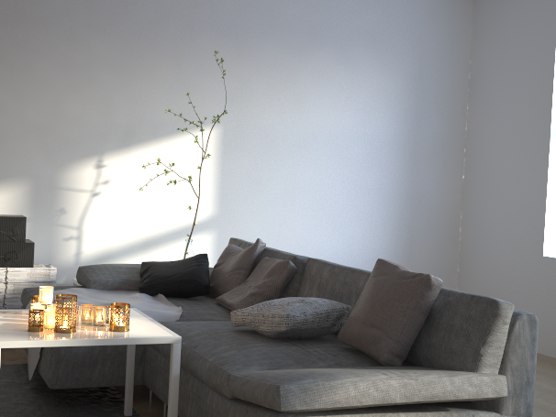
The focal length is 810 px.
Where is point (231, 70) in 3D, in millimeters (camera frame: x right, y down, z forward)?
(-334, -995, 5820)

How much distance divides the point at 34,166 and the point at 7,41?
32.4 inches

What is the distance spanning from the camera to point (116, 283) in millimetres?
4641

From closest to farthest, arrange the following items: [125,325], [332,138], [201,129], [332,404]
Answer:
1. [332,404]
2. [125,325]
3. [201,129]
4. [332,138]

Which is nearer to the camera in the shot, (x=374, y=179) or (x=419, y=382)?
(x=419, y=382)

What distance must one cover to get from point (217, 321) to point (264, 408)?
50.5 inches

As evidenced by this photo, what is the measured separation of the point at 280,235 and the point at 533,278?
1.84 meters

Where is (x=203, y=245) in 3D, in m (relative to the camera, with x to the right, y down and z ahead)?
(-0.54, 0.26, 5.80)

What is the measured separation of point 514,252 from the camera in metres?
6.18

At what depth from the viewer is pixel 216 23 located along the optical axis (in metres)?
5.75

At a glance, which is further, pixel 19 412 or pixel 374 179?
pixel 374 179

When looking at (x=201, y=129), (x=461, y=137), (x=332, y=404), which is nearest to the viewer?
(x=332, y=404)

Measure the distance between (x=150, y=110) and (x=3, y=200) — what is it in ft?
3.84

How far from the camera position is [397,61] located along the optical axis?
6.41 meters

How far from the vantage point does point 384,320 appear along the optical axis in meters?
3.21

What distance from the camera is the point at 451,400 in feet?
9.40

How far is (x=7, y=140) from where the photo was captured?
5177 mm

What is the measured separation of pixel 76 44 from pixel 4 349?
6.69ft

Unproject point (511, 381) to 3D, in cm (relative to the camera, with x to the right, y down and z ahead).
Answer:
(85, 63, 303)

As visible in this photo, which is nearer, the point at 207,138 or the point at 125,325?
the point at 125,325

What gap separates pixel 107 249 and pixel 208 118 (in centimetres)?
117

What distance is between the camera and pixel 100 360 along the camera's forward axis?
12.7 feet

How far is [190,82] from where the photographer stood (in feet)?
18.7
